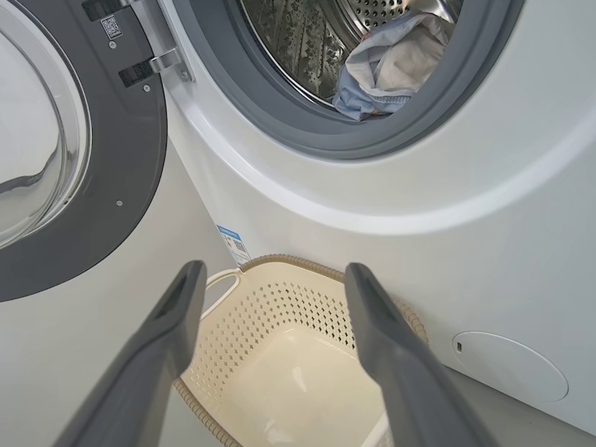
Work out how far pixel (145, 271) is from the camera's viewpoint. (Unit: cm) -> 74.3 centimeters
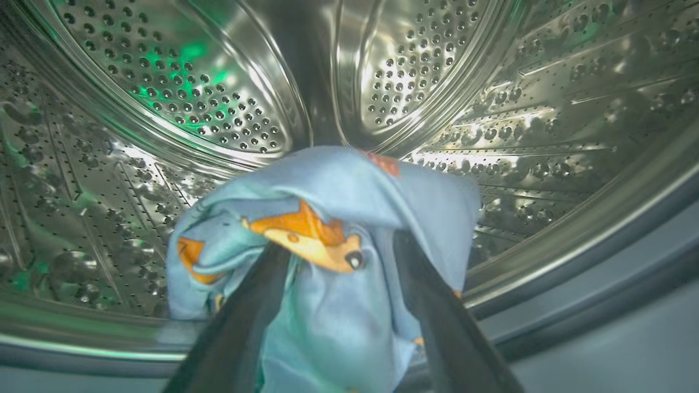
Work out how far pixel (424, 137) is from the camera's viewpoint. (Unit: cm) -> 31.0 centimeters
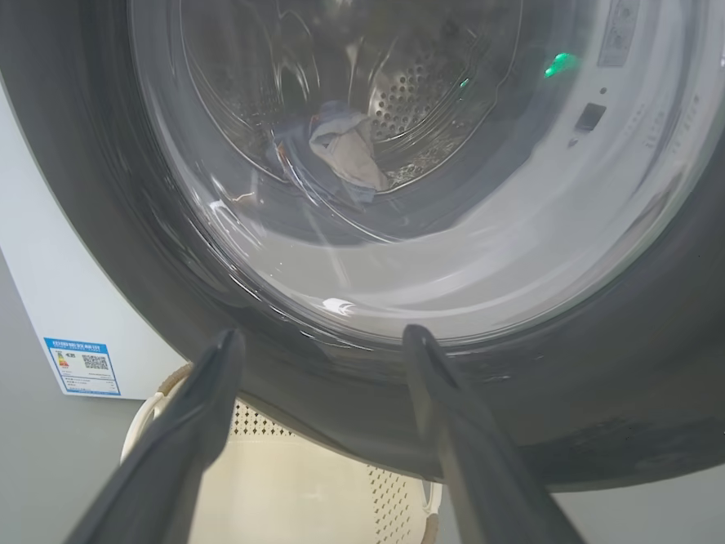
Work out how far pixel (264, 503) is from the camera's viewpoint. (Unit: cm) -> 46.5 centimeters
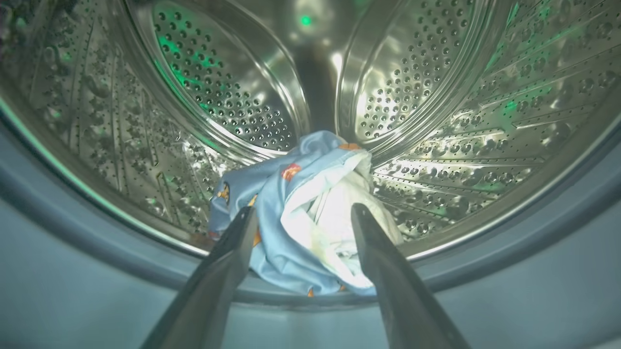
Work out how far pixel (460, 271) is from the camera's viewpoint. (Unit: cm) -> 15.0 centimeters
